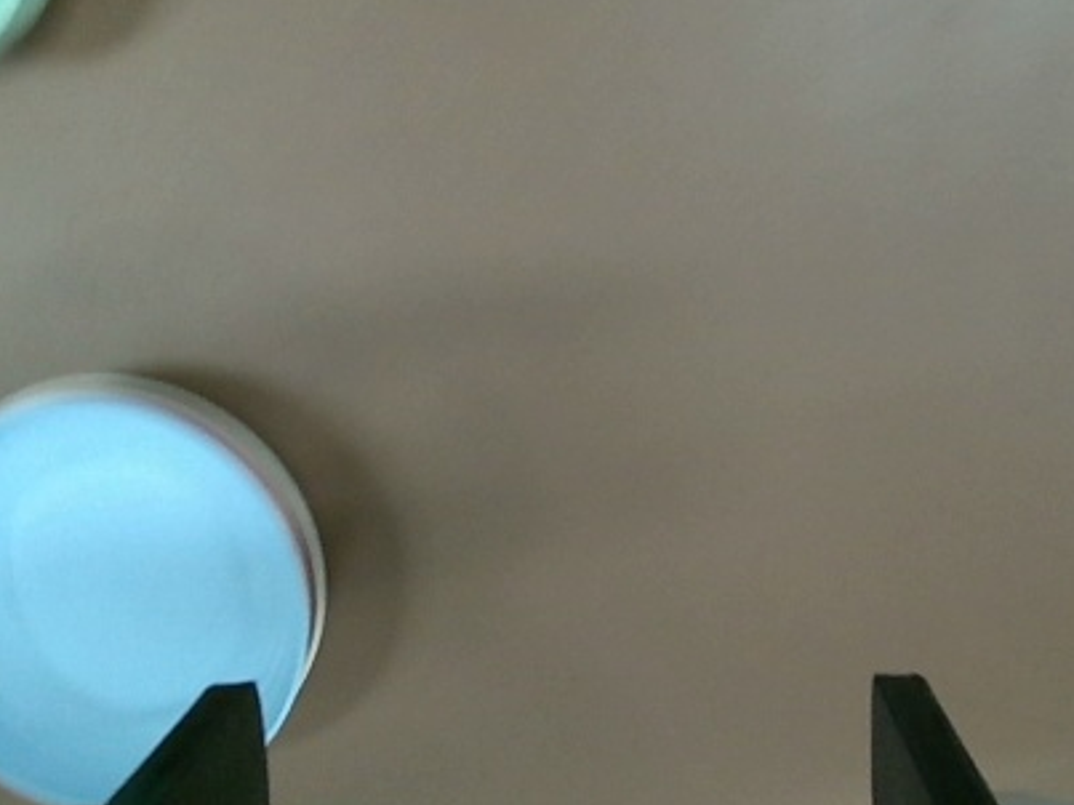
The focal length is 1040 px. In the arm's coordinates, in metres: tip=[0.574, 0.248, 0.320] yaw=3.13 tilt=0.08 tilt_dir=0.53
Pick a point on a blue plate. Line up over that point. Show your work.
Blue plate: at (94, 587)
Spot straight below the gripper: (655, 342)
Error right in the image ≈ -0.264 m
Error up in the image ≈ -0.111 m
Image right, in the arm's axes = (cos(yaw), sin(yaw)) = (cos(3.13), sin(3.13)) = (-1.000, 0.012)
Image up, in the arm's axes = (-sin(yaw), cos(yaw)) = (-0.012, -1.000)
Move = error right × image right + error up × image up = -0.264 × (-1.000, 0.012) + (-0.111) × (-0.012, -1.000) = (0.265, 0.108) m
Target = tip + move = (0.574, 0.248) + (0.265, 0.108) = (0.839, 0.356) m
Length of the move = √(0.265² + 0.108²) = 0.286 m
Lined up before moving (within 0.02 m)? 0.286 ≥ 0.02, so no
